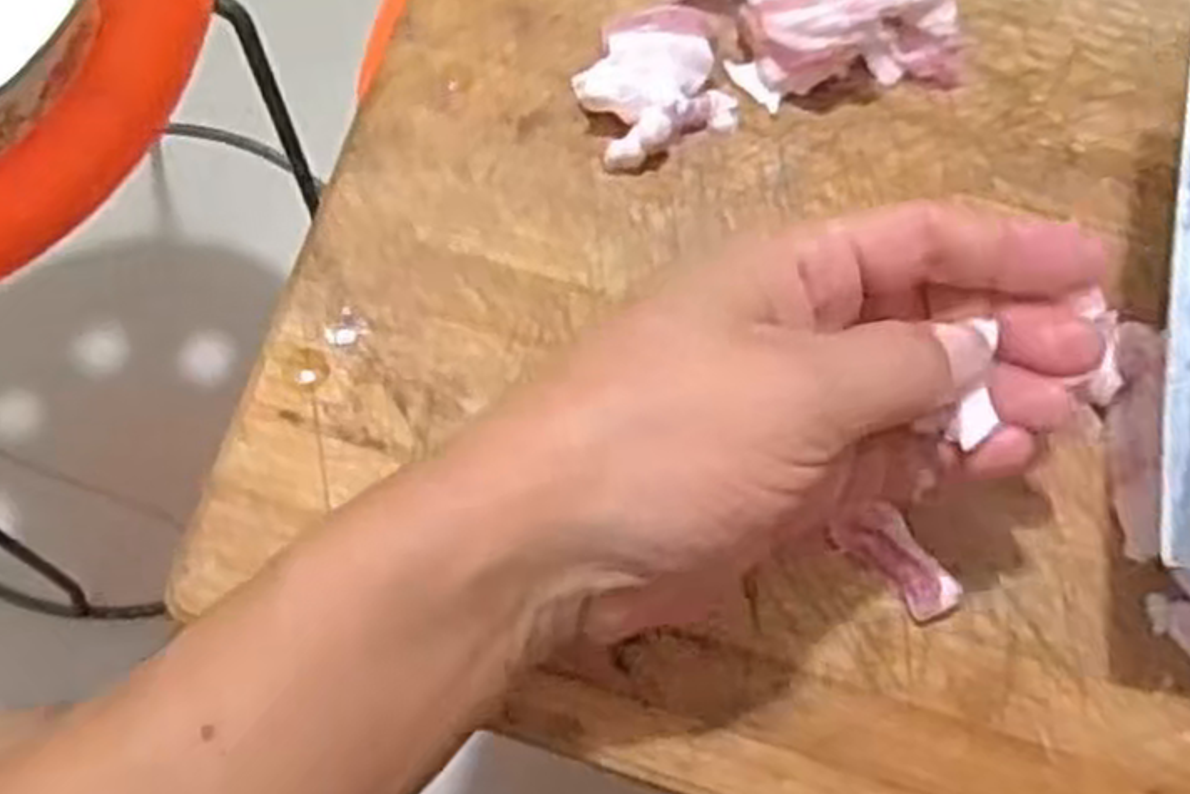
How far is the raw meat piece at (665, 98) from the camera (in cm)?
40.4
